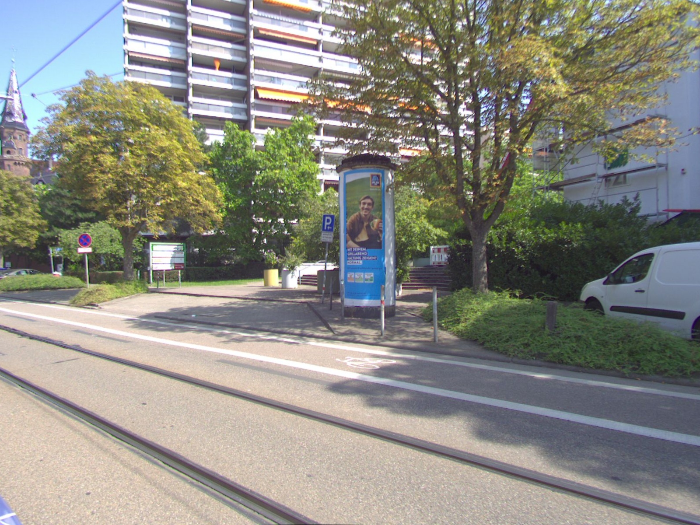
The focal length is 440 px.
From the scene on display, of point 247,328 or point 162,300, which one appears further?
point 162,300

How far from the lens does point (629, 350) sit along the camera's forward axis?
21.0 ft

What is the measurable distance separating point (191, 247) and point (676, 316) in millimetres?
37960

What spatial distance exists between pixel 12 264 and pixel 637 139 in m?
79.5

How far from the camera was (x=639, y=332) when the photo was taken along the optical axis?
652cm

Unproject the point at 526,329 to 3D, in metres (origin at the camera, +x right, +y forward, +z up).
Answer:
(2.92, 7.53, -1.09)

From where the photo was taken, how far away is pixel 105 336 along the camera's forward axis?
9430 mm

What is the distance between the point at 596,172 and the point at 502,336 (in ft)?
59.9

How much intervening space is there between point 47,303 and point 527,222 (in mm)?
20878

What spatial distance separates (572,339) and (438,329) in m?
2.25

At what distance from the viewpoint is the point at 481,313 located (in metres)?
9.15

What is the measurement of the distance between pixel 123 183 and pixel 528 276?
17530 millimetres

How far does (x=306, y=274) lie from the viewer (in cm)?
3056

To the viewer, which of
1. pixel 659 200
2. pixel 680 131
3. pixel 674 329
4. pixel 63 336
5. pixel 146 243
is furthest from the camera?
pixel 146 243

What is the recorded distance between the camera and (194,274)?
3227cm

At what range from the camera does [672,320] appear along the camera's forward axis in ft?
24.9

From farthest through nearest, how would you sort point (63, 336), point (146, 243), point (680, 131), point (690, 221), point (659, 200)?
1. point (146, 243)
2. point (659, 200)
3. point (690, 221)
4. point (63, 336)
5. point (680, 131)

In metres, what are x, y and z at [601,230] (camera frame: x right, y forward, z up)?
(8.06, 14.74, 0.99)

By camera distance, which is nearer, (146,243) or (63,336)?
(63,336)

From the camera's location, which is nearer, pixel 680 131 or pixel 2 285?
pixel 680 131

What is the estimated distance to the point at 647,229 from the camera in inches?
579

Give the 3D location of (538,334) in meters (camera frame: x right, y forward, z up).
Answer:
(3.01, 7.26, -1.13)

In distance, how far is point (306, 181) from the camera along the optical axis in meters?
31.3
